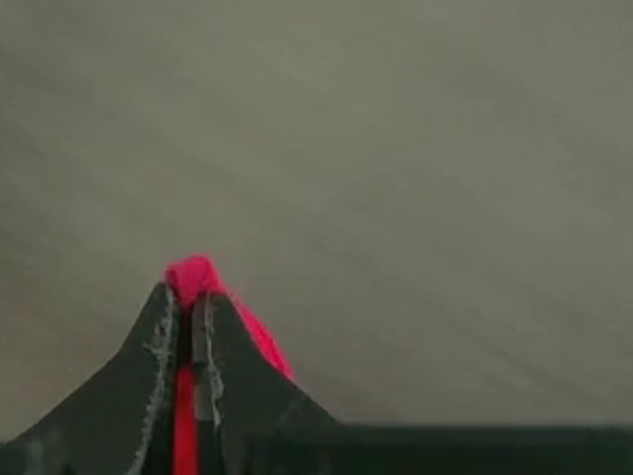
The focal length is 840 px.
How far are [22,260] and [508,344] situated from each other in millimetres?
285

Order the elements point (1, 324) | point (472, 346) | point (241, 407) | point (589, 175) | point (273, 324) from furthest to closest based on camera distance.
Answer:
point (589, 175)
point (472, 346)
point (273, 324)
point (1, 324)
point (241, 407)

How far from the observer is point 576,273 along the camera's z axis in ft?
1.759

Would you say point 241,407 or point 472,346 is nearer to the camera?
point 241,407

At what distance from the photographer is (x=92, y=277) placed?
43.6 cm

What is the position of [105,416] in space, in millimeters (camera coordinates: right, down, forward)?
(-23, 19, 88)

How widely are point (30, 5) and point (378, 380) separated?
285 millimetres

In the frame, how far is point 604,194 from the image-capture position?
551mm

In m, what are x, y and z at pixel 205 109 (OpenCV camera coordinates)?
(-0.063, -0.072, 0.468)

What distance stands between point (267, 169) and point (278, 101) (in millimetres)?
41

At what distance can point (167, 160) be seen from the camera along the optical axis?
1.500ft

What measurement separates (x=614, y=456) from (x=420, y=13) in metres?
0.511

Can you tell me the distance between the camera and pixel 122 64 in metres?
0.455

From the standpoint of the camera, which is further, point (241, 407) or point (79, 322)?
point (79, 322)

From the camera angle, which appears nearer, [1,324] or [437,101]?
[1,324]

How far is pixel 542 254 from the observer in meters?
0.530

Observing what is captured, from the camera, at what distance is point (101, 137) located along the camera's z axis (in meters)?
0.446

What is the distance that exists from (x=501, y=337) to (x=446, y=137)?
4.86 inches

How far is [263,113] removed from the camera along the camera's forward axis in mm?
480

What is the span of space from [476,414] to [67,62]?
0.307 meters

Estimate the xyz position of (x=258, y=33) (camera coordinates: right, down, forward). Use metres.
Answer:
(-0.034, -0.120, 0.485)

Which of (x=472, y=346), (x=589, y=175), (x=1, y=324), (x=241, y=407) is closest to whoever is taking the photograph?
(x=241, y=407)

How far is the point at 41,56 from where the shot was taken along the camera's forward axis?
44.0 centimetres
